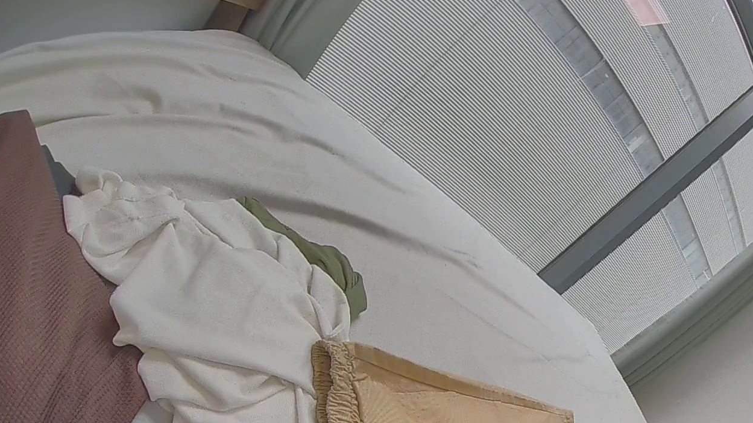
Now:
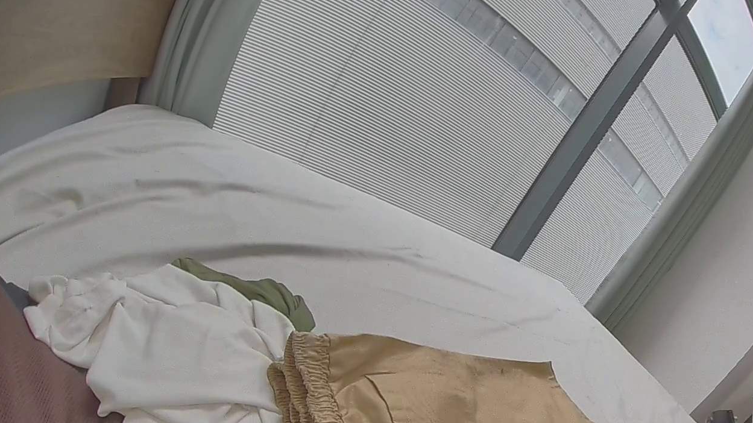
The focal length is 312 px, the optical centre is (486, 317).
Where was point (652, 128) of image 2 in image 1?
[718, 201]
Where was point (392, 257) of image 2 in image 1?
[449, 259]
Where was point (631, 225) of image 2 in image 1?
[675, 291]
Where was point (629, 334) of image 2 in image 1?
[645, 396]
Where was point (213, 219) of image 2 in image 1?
[286, 168]
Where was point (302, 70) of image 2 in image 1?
[406, 52]
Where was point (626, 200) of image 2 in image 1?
[678, 265]
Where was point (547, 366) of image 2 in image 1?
[568, 415]
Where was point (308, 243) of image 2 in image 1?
[373, 221]
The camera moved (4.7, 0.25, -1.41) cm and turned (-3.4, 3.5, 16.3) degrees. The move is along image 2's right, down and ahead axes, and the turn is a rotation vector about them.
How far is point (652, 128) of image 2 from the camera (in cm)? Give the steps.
Match in image 1: (718, 201)
Lens distortion: too large to triangulate
Depth: about 138.0 cm
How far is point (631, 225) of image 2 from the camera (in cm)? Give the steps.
Match in image 1: (675, 291)
Lens distortion: too large to triangulate
Depth: about 171.5 cm
